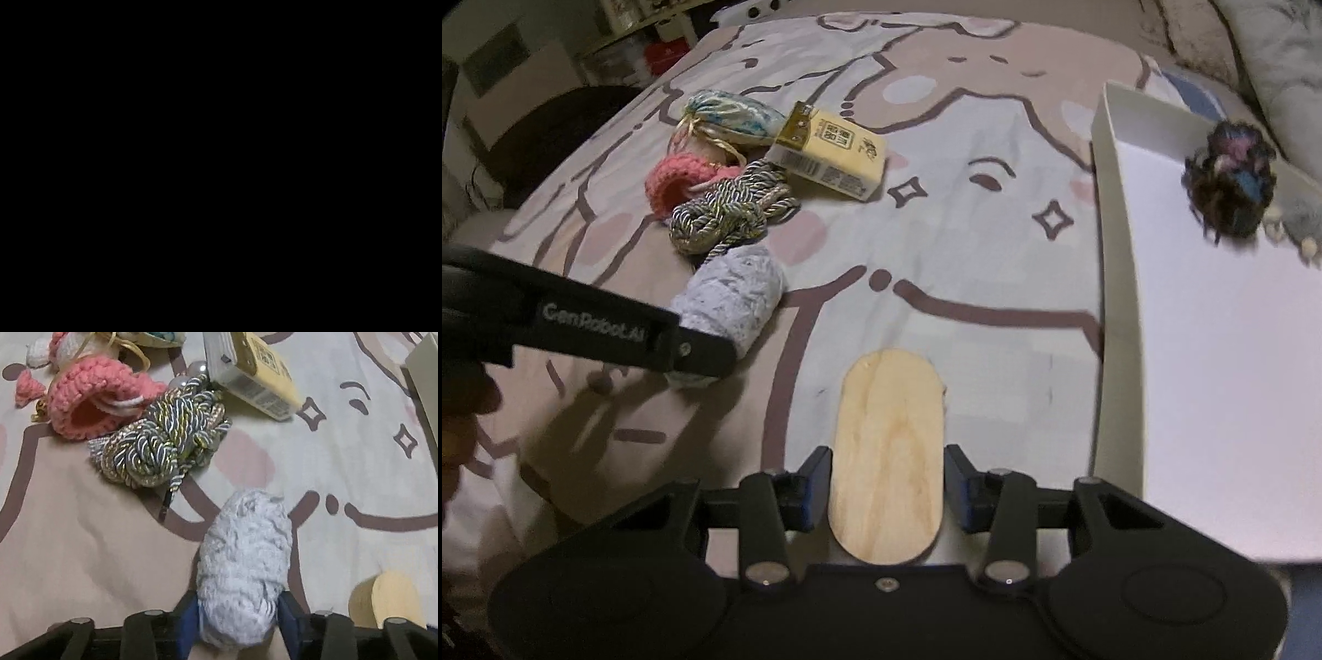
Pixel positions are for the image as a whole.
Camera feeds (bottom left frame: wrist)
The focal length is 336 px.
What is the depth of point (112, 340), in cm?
17.8
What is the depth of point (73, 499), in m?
0.172
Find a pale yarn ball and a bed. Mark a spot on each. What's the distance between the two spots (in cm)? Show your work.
Pale yarn ball: at (244, 566), depth ~ 14.1 cm
Bed: at (16, 553), depth ~ 15.0 cm
Offset across the image ~ 12.2 cm
Depth offset = 15.0 - 14.1 = 0.9 cm
Straight-line distance = sqrt(offset across the image**2 + depth offset**2) = sqrt(12.2**2 + 0.9**2) = 12.2 cm
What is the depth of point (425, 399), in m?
0.281
